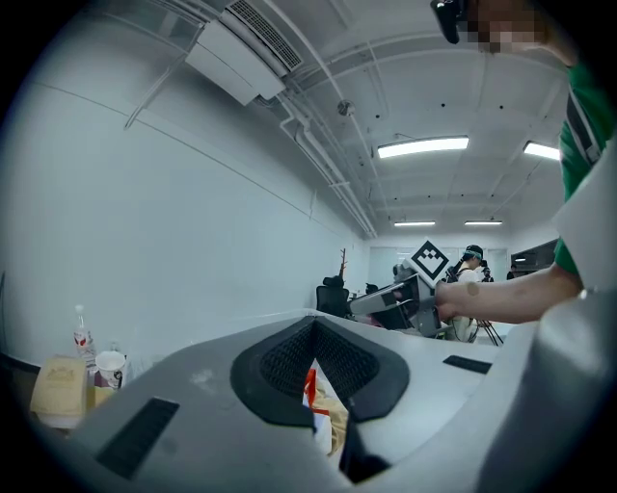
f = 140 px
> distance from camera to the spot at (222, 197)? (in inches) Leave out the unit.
50.3
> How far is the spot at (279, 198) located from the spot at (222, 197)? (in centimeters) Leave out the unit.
80.5
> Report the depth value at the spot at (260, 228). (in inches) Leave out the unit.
66.7
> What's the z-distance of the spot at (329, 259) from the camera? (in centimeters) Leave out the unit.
313.5
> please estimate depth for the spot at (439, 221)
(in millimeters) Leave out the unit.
3966
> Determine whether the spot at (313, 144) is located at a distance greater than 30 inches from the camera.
Yep
